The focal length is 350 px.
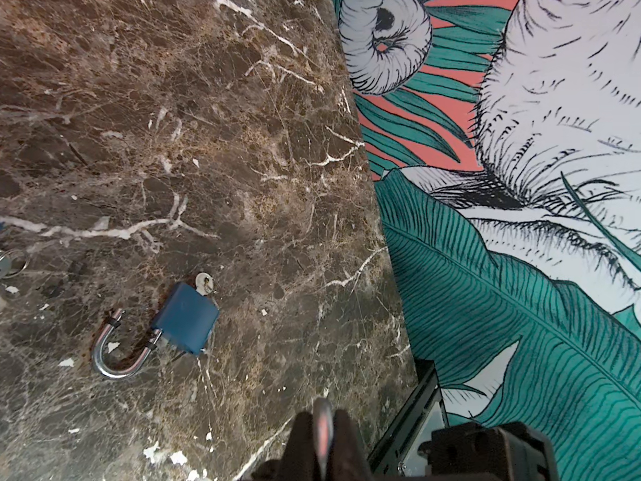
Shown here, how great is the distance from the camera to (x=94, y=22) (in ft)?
0.903

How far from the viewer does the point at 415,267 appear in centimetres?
68.4

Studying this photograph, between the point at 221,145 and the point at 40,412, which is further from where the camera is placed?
the point at 221,145

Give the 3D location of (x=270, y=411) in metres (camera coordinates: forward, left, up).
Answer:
(0.360, 0.051, -0.160)

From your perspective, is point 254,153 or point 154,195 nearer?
point 154,195

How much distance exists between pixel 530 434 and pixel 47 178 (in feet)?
0.997

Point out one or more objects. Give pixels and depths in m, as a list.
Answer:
- key (322, 416): 0.087 m

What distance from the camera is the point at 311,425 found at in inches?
3.43

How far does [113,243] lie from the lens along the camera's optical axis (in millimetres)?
264

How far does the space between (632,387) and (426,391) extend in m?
0.299

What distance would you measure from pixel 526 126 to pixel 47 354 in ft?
2.069

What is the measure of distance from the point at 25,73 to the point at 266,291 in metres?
0.257

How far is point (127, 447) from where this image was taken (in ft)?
0.830

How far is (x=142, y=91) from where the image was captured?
11.80 inches

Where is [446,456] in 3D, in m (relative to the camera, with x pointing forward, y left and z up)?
(0.157, -0.055, -0.088)

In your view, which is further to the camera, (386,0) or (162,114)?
(386,0)

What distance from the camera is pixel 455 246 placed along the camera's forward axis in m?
0.634

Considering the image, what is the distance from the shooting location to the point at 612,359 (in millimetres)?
533
